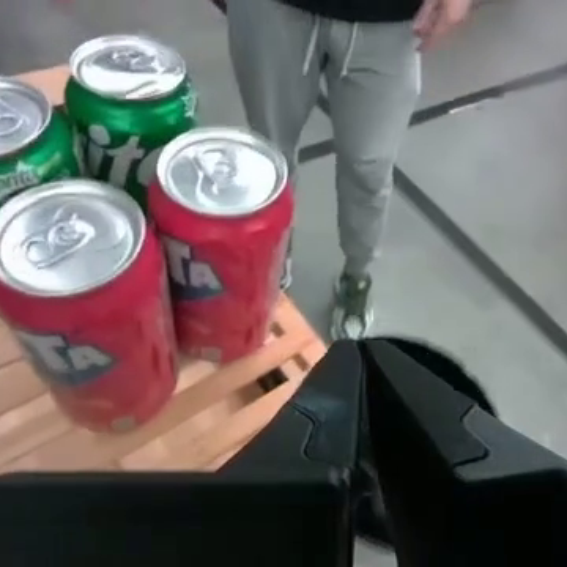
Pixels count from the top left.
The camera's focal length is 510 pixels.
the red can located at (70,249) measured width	2.3 inches
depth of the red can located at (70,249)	7.1 inches
